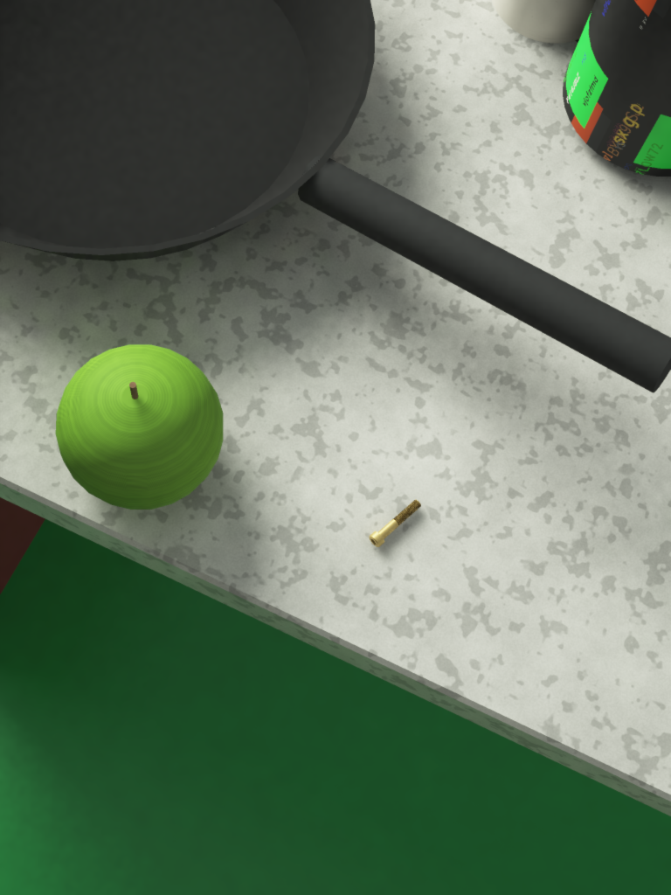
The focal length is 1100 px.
> How much distance lies between the bolt seen at (393, 523) and the point at (240, 19), point to point? A rough figure will do.
27cm
> is the camera less than 87cm away from the bolt seen at (393, 523)
Return a boolean.
True
> Could you figure out which of the point at (240, 19) and the point at (659, 379) is farther away?
The point at (240, 19)
> How far into the scene is the point at (646, 602), counting from the camera? A rough figure will do.
46cm
> Please report the distance between the lens and the point at (563, 433). A rough figure will do.
48cm
